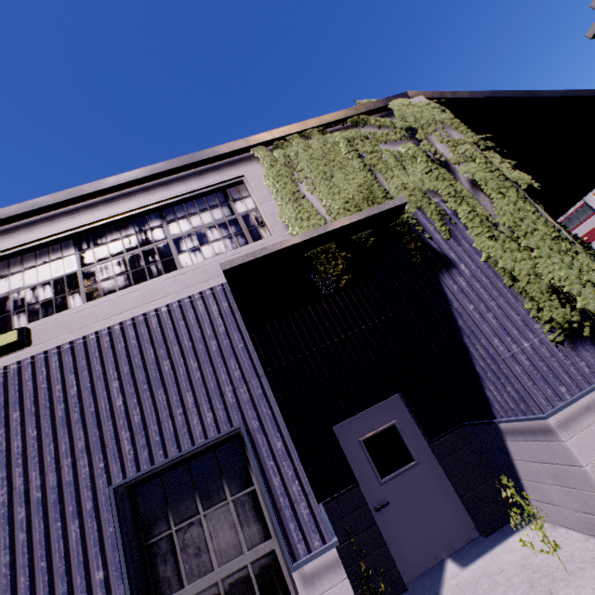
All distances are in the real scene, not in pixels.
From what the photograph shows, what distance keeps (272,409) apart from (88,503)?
2.23 m

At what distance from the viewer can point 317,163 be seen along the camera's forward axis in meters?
5.52

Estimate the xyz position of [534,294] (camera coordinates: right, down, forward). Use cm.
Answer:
(343, -5, 432)

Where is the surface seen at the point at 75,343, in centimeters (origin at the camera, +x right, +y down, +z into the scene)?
(-304, 63, 407)

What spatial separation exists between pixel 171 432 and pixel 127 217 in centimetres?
367

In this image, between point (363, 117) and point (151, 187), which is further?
point (363, 117)

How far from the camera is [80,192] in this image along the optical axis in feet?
16.6

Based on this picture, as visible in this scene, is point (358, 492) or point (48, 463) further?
point (358, 492)

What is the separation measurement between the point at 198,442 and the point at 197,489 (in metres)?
0.51

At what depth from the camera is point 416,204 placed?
203 inches

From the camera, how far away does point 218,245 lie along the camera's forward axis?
4.97 m

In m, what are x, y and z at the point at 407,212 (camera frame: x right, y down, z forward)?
(1.88, -1.45, 5.08)

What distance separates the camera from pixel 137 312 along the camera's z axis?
4.28 m

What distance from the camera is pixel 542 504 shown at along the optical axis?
14.4 ft

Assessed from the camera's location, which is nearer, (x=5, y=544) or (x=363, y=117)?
(x=5, y=544)

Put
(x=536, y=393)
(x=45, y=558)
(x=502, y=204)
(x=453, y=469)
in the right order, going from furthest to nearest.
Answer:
(x=453, y=469) → (x=502, y=204) → (x=536, y=393) → (x=45, y=558)

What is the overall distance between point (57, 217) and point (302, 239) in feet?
13.9

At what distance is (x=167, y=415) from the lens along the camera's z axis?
369 cm

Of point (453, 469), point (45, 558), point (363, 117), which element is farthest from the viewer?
point (363, 117)

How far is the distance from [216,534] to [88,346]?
2.86 m

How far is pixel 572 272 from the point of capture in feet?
13.9

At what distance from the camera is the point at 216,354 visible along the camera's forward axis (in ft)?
13.2

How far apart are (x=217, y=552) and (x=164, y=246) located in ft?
13.9
